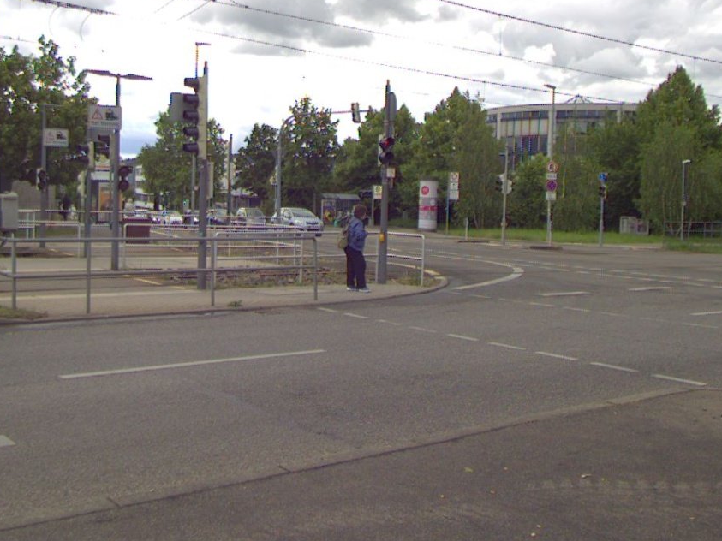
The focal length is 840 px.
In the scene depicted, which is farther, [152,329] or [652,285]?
[652,285]

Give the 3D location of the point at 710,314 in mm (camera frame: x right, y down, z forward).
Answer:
(4999, 581, 13160)

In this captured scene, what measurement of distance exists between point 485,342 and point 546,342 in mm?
726

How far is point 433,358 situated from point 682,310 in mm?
6656

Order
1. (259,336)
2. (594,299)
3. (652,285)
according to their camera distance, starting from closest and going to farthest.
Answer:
(259,336), (594,299), (652,285)

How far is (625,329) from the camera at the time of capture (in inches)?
435

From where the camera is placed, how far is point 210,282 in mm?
15094

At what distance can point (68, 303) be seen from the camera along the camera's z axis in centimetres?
1130

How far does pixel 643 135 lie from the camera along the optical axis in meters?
66.8

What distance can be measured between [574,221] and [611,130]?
1376cm

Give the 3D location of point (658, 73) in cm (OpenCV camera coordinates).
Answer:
(2347, -1530, 7068)

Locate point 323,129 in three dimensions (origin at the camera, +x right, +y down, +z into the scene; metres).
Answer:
(-3.48, -12.04, 74.69)

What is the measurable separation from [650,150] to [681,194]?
3.59 metres

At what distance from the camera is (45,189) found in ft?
131

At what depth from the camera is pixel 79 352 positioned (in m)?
7.92

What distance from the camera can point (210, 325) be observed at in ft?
32.6

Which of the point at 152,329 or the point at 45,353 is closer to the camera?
the point at 45,353

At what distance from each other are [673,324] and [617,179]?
5844 cm

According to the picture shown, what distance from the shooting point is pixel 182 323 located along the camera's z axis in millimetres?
10194

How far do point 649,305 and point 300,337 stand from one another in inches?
282

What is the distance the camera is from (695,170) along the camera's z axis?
57.6 meters

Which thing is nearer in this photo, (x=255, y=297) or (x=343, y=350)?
(x=343, y=350)

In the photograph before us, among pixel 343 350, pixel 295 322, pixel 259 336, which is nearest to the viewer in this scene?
pixel 343 350
